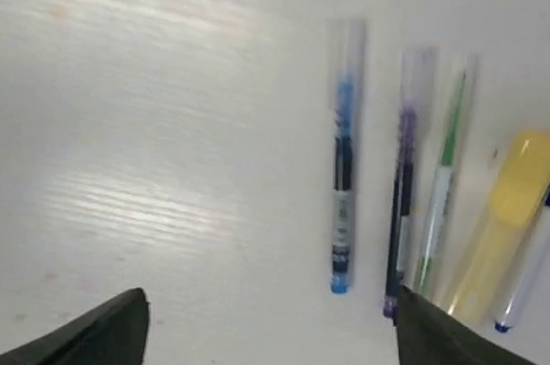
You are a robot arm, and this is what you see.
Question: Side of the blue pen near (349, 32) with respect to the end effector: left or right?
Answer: Right

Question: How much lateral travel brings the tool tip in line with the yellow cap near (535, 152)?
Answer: 4.8 inches to the right

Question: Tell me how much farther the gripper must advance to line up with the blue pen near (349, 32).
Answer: 6.5 inches

